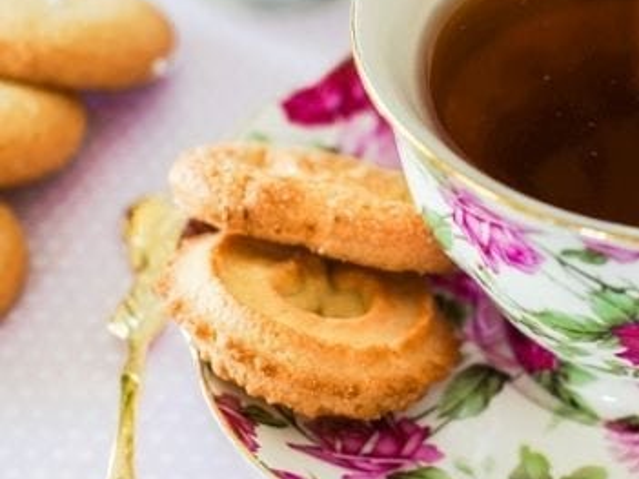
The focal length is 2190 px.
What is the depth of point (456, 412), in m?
0.34
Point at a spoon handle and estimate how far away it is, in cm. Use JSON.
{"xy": [141, 315], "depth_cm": 35.2}
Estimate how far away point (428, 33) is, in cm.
33.9
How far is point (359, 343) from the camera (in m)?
0.32
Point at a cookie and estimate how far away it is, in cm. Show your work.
Position in the image: (310, 325)
Opposite edges: (161, 281), (448, 368)
Apparent span = √((448 - 161)² + (368 - 281)²) = 300 px
Physical span ≈ 4.5 cm
Depth = focal length × physical span / apparent span = 2190 × 4.5 / 300 = 32.9 cm
